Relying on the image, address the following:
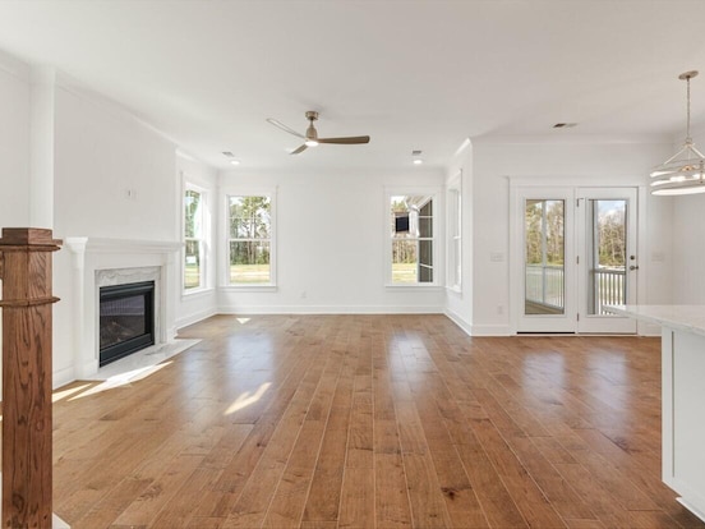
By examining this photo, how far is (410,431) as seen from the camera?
8.25 feet

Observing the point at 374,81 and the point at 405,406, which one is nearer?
the point at 405,406

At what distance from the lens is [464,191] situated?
5.86m

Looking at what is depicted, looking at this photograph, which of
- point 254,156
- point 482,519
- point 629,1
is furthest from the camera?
point 254,156

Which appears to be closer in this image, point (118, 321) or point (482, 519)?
point (482, 519)

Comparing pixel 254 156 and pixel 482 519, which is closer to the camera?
pixel 482 519

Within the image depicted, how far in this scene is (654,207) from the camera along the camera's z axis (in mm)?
5287

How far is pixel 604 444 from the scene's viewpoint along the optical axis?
2.31 meters

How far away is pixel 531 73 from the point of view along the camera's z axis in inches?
134

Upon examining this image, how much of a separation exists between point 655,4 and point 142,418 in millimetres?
4505

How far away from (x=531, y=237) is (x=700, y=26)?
3028 millimetres

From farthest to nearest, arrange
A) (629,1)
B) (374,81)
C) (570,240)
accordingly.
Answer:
(570,240), (374,81), (629,1)

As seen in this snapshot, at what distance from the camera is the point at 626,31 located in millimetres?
2736

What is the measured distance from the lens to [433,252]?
7422 mm

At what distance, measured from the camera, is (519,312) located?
538 cm

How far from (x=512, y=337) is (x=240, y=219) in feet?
17.5

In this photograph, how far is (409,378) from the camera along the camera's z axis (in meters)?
3.59

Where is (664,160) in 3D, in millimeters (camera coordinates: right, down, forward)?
(4431, -1477, 5248)

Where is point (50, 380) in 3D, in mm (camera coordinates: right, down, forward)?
(-1008, 386, 1309)

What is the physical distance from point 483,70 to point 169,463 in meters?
3.78

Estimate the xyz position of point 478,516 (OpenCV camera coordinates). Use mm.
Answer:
(557, 1115, 1664)

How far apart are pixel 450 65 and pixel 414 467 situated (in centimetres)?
311

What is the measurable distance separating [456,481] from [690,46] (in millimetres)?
3689
